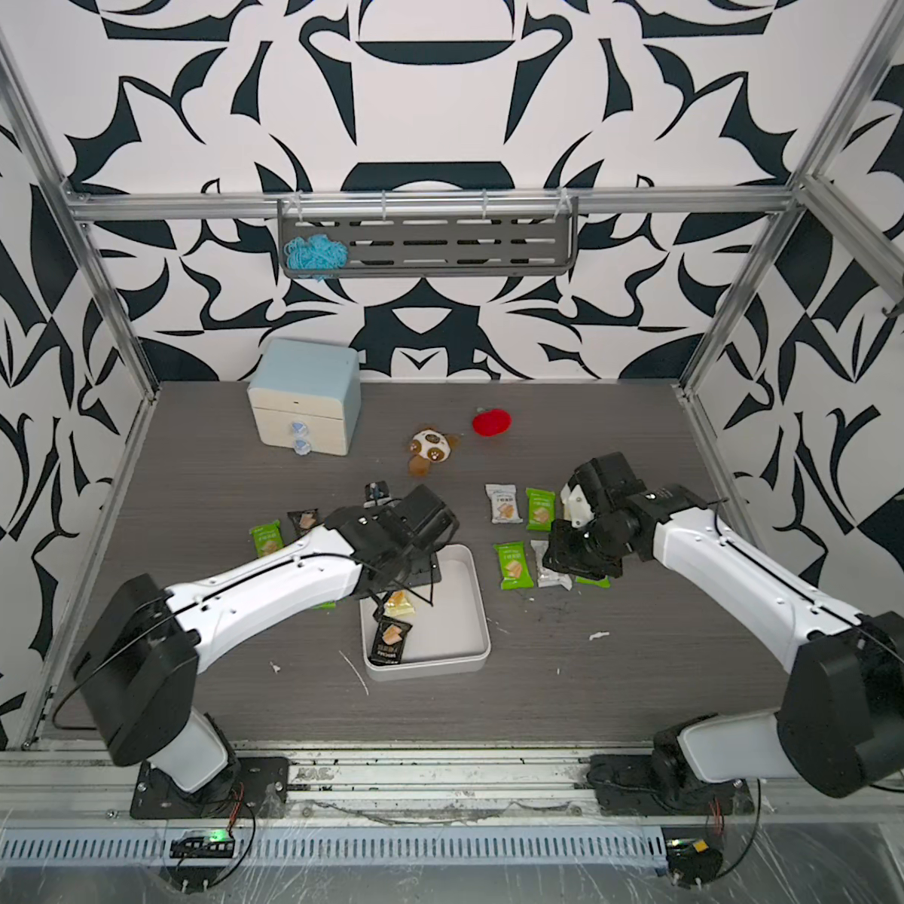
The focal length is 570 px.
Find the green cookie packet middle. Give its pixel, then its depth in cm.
(511, 556), 95.5 cm
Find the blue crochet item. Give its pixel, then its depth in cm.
(319, 255), 92.5 cm
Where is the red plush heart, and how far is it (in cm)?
(494, 422), 114.0 cm
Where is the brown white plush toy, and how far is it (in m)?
(429, 445), 1.082 m
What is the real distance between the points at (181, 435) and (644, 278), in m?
0.951
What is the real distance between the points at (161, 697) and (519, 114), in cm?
88.0
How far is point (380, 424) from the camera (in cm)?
114.5
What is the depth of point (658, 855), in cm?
71.4
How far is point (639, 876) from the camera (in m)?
0.695
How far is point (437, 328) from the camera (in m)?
1.160
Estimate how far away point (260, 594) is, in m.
0.492
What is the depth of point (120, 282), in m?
1.067
